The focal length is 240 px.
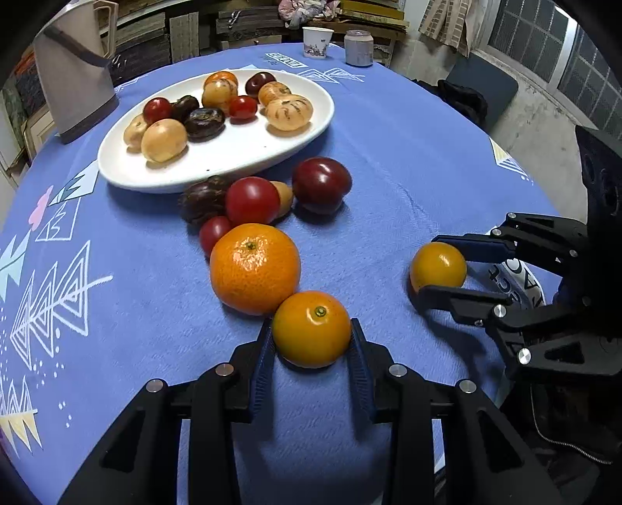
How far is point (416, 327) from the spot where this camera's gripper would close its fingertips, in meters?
0.065

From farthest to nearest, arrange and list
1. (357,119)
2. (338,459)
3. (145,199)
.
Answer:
1. (357,119)
2. (145,199)
3. (338,459)

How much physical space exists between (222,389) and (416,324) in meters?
0.116

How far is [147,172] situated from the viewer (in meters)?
0.172

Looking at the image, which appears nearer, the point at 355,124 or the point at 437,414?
the point at 437,414

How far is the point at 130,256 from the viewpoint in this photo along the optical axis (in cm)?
14.1

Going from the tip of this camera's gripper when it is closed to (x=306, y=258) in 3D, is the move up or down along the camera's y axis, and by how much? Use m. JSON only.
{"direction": "up", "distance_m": 0.039}

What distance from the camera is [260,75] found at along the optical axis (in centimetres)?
21.4

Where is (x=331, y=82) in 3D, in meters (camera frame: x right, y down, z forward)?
(0.033, -0.309, 0.318)

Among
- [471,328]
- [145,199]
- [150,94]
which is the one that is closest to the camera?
[471,328]

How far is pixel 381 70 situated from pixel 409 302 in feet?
1.790

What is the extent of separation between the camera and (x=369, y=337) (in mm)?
131

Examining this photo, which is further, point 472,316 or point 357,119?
point 357,119

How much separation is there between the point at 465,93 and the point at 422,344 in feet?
3.897

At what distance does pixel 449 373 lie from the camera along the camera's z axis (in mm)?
119

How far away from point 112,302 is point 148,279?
0.035 metres

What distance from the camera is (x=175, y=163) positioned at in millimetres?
179

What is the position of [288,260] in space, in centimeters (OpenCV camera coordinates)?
(-1.1, -0.2, 11.4)

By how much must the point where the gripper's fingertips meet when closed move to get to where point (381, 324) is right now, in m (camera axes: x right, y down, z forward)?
(0.042, 0.001, 0.004)

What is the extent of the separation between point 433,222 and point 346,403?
153 mm

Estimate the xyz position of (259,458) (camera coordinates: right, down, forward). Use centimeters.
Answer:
(-2.7, 10.1, 9.2)

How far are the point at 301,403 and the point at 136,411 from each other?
0.273ft

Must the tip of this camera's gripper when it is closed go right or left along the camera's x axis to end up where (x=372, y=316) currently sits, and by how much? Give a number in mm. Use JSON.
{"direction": "right", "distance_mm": 36}

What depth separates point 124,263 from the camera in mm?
138

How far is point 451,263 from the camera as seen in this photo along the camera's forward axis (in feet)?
0.405

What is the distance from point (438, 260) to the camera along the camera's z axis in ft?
0.411
